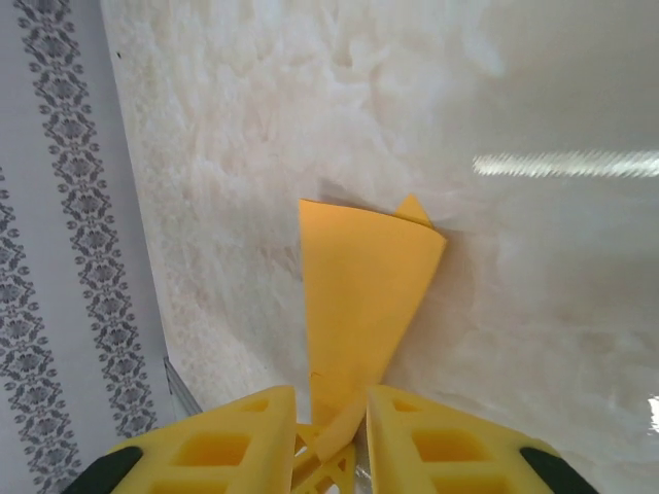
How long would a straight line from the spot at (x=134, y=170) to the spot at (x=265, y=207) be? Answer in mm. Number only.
433
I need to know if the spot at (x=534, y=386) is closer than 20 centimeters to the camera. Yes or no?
Yes.
